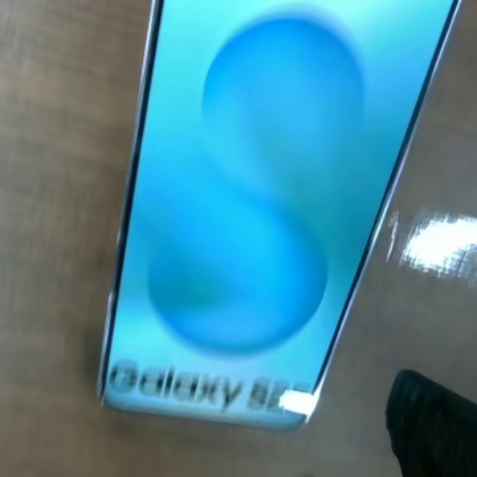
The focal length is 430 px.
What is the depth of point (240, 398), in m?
0.137
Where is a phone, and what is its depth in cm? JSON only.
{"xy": [285, 80], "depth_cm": 10.4}
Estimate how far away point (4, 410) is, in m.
0.146
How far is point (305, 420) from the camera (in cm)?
14.2
